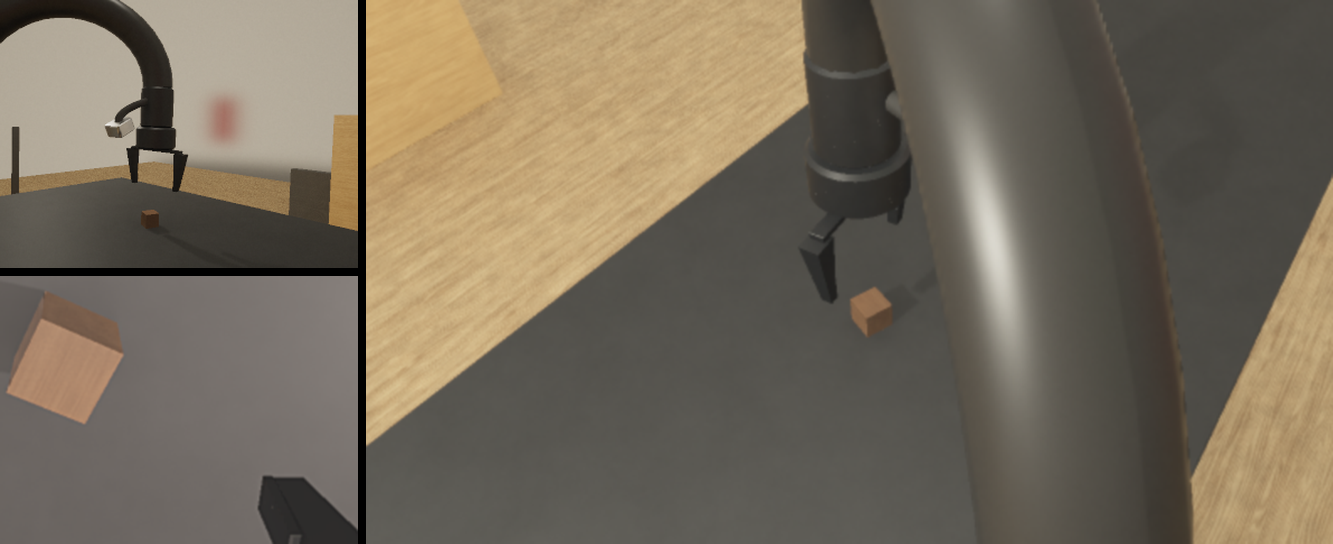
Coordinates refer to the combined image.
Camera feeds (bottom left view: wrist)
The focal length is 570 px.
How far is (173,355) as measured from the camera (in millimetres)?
208

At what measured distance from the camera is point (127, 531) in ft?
0.81

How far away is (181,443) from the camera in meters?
0.23

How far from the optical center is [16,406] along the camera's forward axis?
0.682 ft

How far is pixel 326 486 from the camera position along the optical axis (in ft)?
0.82

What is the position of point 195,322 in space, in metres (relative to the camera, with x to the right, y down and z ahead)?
(0.005, -0.031, 0.203)

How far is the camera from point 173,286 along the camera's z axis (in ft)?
0.64

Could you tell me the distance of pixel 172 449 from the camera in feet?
0.75

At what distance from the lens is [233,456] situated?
23.5 cm

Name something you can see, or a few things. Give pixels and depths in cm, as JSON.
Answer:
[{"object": "block", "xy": [65, 358], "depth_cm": 17.2}]
